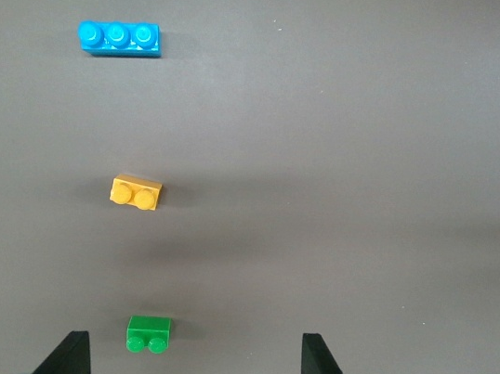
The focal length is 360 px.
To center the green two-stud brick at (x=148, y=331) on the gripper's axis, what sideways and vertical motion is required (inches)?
Go 3.9 in left and 6.3 in down.
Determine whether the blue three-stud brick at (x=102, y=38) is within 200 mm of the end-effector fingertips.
no
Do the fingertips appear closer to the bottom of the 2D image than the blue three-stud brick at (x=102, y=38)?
Yes.
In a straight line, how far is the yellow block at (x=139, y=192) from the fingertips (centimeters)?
About 33.4 cm straight-line.
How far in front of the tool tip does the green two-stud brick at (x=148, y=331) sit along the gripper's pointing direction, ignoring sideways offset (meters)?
Approx. 0.361 m.
